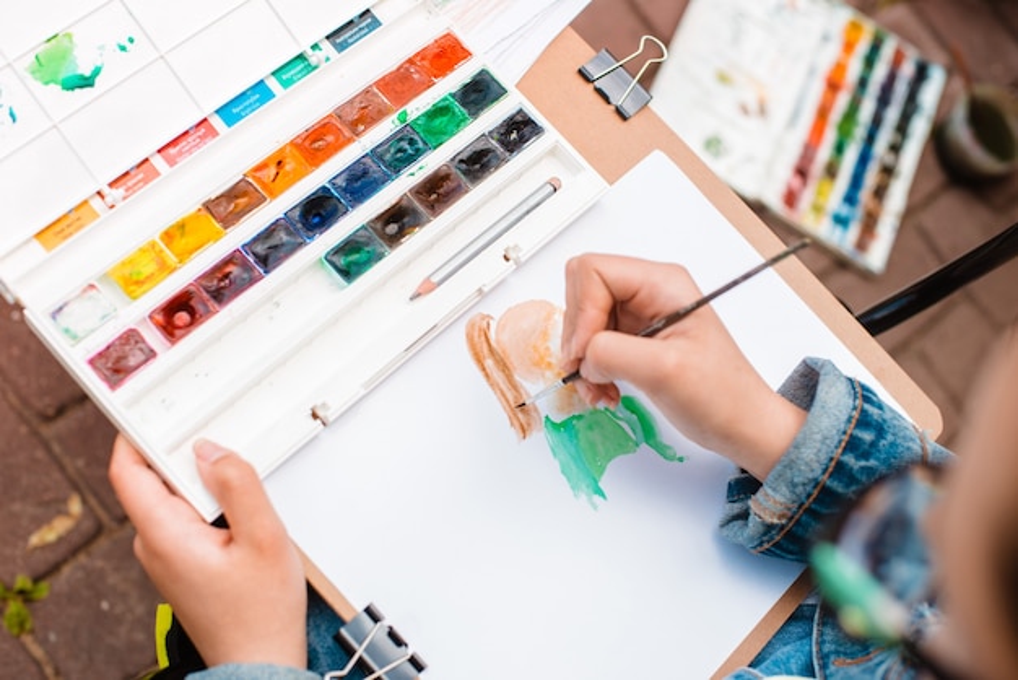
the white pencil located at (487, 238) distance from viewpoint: 54.9 cm.
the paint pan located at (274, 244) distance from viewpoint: 52.4 cm.
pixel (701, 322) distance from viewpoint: 53.8 cm.
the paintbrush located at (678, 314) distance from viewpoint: 52.4 cm.
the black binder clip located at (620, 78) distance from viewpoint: 58.6 cm.
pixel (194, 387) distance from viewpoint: 51.4 cm.
